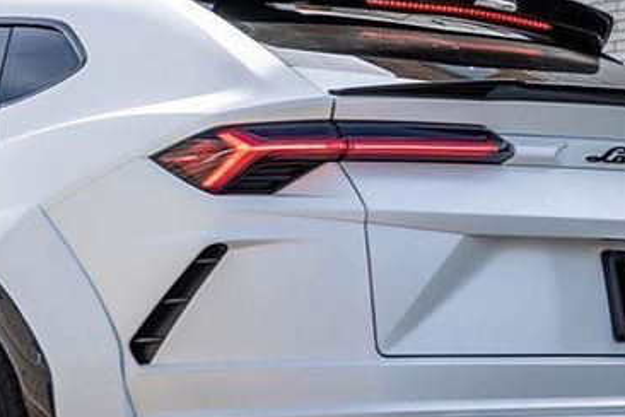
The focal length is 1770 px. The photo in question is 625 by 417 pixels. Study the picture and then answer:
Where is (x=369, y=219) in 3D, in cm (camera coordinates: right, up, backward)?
(11, -2, -340)

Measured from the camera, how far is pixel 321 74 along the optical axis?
361cm

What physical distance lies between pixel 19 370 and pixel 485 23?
5.16 ft

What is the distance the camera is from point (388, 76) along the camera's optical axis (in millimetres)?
3657

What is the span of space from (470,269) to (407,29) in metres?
0.86

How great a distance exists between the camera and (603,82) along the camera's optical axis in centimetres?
404

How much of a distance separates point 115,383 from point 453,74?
3.25ft

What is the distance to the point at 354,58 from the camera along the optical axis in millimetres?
3771

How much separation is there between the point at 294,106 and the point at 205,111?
0.18 m

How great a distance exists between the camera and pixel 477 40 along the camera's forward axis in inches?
169

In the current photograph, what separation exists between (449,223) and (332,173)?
0.25 m

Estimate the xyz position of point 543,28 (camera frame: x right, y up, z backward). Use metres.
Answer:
(0.58, 0.45, -4.60)

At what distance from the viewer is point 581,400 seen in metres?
3.54

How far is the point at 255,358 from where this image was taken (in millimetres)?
3318

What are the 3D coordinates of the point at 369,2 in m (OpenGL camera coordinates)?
(0.13, 0.48, -4.22)

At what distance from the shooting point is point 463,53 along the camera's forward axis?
4076mm

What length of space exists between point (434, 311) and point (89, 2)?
1.26 meters

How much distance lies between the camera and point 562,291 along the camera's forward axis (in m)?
3.61
